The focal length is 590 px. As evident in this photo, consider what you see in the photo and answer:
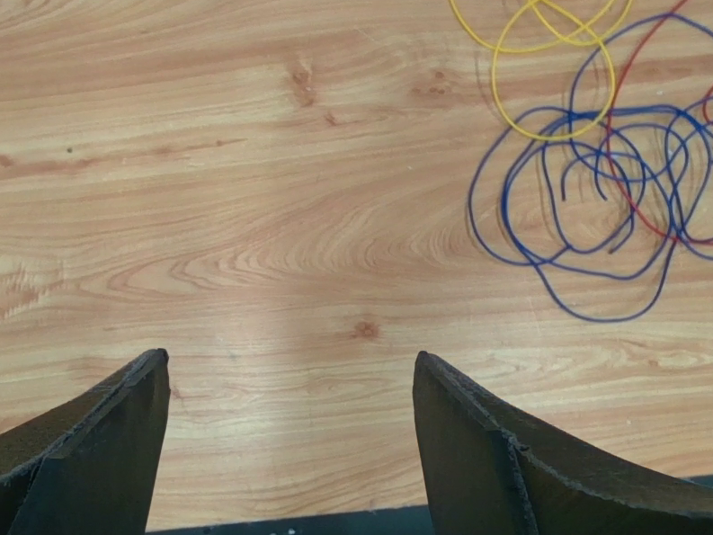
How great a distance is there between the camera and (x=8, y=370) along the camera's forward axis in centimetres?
36.5

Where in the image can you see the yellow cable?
(528, 51)

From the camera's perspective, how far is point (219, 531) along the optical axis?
0.37m

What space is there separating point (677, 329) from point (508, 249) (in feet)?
0.40

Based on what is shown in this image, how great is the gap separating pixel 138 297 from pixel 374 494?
0.664ft

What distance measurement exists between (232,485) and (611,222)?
303mm

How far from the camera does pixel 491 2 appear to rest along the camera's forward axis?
412mm

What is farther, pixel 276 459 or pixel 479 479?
pixel 276 459

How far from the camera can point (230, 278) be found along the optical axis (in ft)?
1.25

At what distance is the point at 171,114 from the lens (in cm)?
39.0

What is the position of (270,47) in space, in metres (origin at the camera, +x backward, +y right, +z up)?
(-0.399, -0.060, 0.150)

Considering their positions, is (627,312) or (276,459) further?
(627,312)

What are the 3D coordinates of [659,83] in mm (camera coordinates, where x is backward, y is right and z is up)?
(-414, 199, 122)

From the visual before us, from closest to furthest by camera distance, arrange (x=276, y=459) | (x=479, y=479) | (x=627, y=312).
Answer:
(x=479, y=479)
(x=276, y=459)
(x=627, y=312)

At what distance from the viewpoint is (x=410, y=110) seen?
1.316 ft

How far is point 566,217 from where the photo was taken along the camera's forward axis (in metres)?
0.40

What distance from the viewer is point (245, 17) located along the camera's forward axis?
15.74 inches

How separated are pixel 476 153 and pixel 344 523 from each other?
0.26 meters
